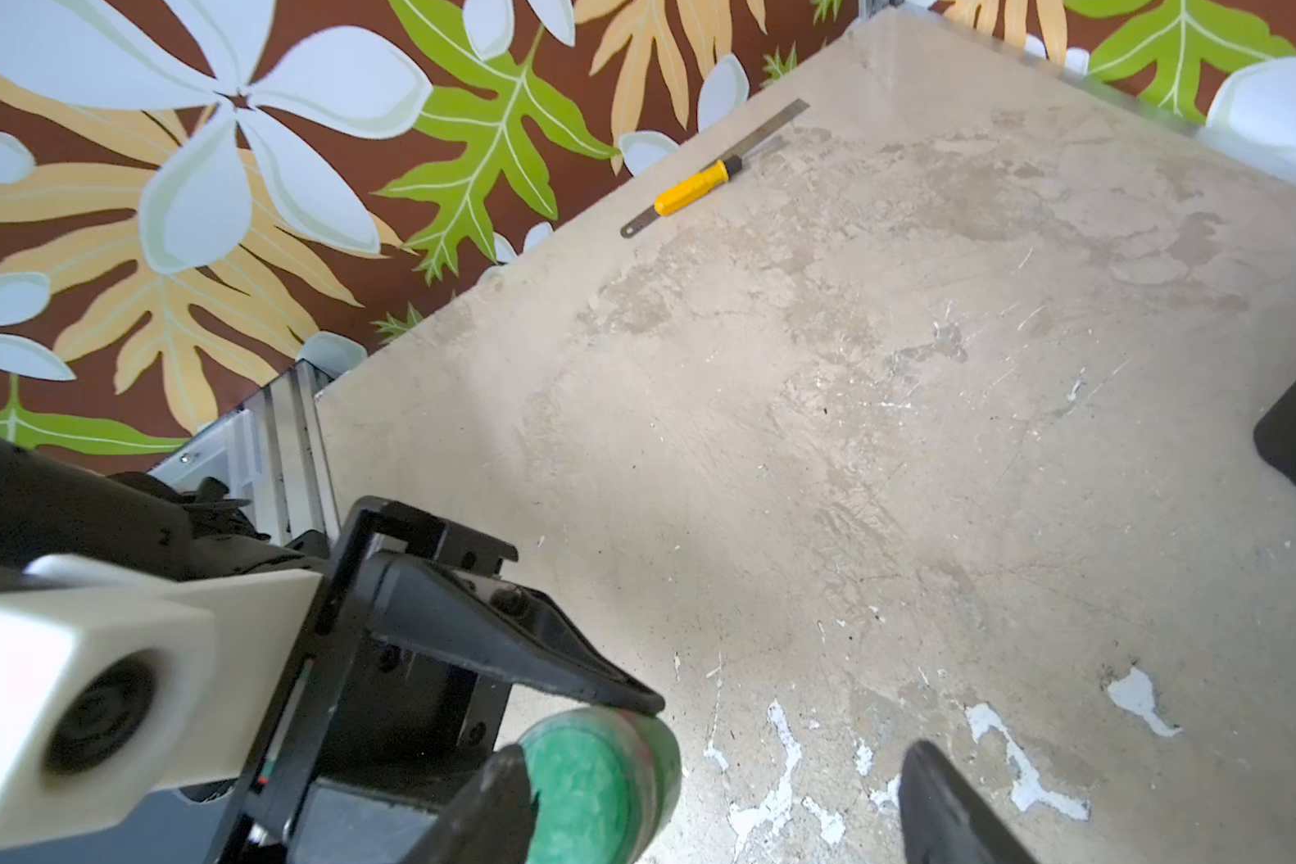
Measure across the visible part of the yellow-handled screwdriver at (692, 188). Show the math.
Physical size ≈ 20.7 cm
Opposite edges: (624, 237), (797, 115)
Apparent size = sqrt((797 - 624)^2 + (237 - 115)^2) = 212 px
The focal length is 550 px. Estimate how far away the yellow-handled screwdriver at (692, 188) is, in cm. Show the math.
Depth = focal length * physical size / apparent size = 550 * 20.7 / 212 = 53.7 cm
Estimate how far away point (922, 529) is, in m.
0.336
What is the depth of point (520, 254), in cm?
61.3
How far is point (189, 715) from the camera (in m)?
0.110
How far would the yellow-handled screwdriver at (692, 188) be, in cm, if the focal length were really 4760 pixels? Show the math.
Depth = focal length * physical size / apparent size = 4760 * 20.7 / 212 = 464.8 cm
